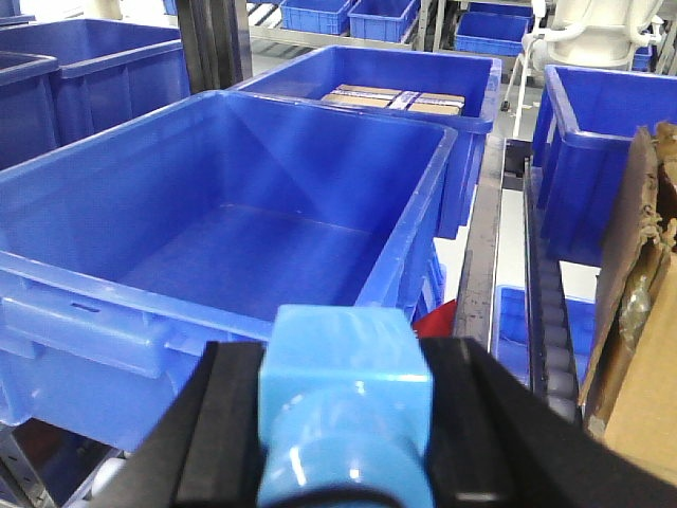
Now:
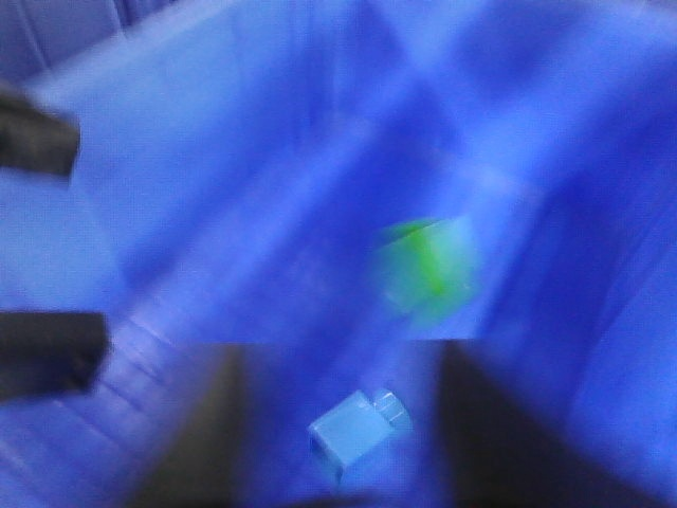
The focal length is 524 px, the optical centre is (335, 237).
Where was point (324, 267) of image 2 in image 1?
[226, 281]
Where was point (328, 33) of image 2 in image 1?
[218, 143]
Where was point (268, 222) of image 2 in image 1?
[184, 262]
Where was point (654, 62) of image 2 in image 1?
[404, 139]
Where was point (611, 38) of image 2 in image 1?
[379, 128]
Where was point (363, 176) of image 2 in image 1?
[250, 232]
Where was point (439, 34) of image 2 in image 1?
[287, 137]
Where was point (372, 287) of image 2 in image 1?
[260, 287]
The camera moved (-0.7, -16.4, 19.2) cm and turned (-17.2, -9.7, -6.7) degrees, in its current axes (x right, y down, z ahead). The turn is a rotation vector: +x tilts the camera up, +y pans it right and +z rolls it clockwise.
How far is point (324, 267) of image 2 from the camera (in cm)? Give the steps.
Same point in image 1: (226, 281)
Lens distortion: small
With the camera's turn undone = (226, 281) rotated by (17.2, 9.7, 6.7) degrees = (320, 115)
Shift in y = 115 - 267 = -152 px
Pixels from centre = 115 - 237 = -122 px
Depth = (focal length * move down - pixels from centre * move ahead) / shift = (524 * (-16.4) - (-122) * 19.2) / (-152) = (-8593.6 - (-2342.4)) / (-152) = -6251.2 / (-152) = 41.1 cm
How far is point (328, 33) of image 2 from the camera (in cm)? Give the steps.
Same point in image 1: (218, 143)
Lens distortion: small
With the camera's turn undone = (218, 143) rotated by (17.2, 9.7, 6.7) degrees = (324, -39)
Shift in y = -39 - 33 = -72 px
Pixels from centre = -39 - 237 = -276 px
Depth = (focal length * move down - pixels from centre * move ahead) / shift = (524 * (-16.4) - (-276) * 19.2) / (-72) = (-8593.6 - (-5299.2)) / (-72) = -3294.4 / (-72) = 45.8 cm
